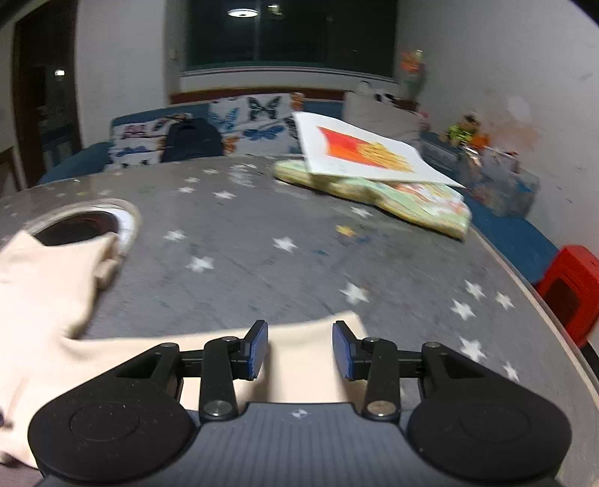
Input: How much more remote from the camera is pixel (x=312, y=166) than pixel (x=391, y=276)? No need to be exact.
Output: around 137mm
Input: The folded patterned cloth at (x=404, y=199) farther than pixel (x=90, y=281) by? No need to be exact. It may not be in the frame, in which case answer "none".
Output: around 171mm
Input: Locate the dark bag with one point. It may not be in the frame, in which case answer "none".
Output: (x=193, y=141)
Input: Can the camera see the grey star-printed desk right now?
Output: yes
